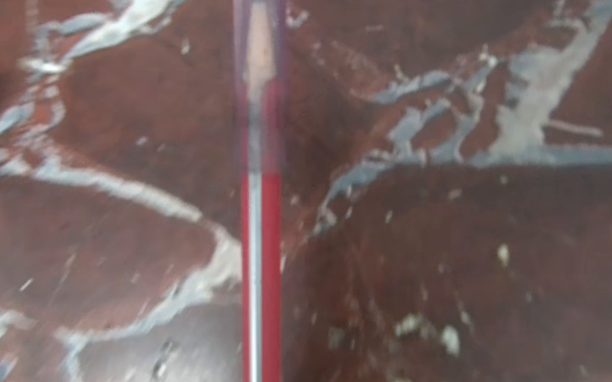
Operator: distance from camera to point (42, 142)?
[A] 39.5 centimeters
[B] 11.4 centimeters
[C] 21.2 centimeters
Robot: B
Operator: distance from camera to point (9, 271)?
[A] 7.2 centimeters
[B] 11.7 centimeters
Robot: B
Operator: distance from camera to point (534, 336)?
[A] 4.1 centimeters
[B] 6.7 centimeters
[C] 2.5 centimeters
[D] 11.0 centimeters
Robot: D
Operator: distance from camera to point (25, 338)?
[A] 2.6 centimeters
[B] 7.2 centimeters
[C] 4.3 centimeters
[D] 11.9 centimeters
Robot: D
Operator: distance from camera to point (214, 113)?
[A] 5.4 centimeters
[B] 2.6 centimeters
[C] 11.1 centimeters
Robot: C
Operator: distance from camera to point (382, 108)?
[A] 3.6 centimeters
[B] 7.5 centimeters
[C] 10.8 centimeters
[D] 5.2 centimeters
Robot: C
